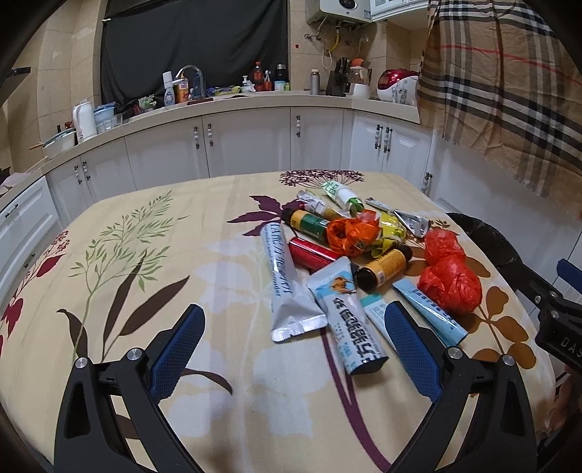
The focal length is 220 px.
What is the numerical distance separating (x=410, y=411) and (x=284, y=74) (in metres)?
1.818

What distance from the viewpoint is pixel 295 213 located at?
10.44 inches

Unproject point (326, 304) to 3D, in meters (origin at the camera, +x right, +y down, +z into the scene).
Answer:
(0.024, 0.045, 0.162)

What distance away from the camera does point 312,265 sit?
0.208 m

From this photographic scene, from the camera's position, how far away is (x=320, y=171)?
0.436 m

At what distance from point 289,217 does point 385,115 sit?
0.854 m

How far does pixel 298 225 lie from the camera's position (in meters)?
0.263

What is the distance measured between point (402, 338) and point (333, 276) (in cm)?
9.9

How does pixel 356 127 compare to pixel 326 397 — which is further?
pixel 356 127

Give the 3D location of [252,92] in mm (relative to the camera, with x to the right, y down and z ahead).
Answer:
(-292, -1075, 1302)

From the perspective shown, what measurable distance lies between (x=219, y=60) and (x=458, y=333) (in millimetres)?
1830

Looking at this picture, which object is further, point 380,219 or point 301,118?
point 301,118

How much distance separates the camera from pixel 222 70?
3.858ft

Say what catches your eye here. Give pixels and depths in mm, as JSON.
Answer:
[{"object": "silver tube", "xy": [282, 277], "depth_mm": 174}, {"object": "trash", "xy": [353, 234], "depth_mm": 212}]

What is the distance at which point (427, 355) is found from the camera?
66 millimetres

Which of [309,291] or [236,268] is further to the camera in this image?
[236,268]

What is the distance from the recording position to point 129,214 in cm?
32.3

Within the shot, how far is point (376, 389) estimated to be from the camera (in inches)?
4.79
